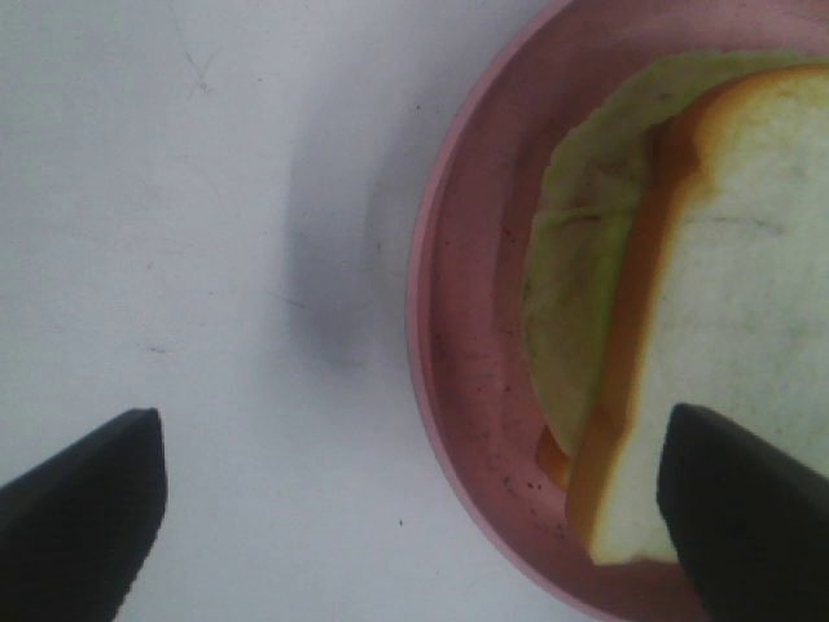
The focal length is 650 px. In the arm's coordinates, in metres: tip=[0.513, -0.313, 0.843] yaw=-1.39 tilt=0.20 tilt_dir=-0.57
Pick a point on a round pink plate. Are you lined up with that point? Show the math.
Round pink plate: pixel (583, 46)
Going straight down, the gripper lands at: (368, 320)
Offset right in the picture ≈ 0.061 m
Offset up in the picture ≈ 0.084 m
Picture right, in the arm's axes = (cos(yaw), sin(yaw)) = (cos(-1.39), sin(-1.39)) = (0.180, -0.984)
Picture up, in the arm's axes = (-sin(yaw), cos(yaw)) = (0.984, 0.180)
Move = offset right · picture right + offset up · picture up = 0.061 · (0.180, -0.984) + 0.084 · (0.984, 0.180) = (0.094, -0.045) m
Goal = tip + move = (0.513, -0.313) + (0.094, -0.045) = (0.607, -0.358) m
Length of the move = √(0.094² + (-0.045)²) = 0.104 m
Lined up (within 0.02 m)? 0.104 ≥ 0.02, so no
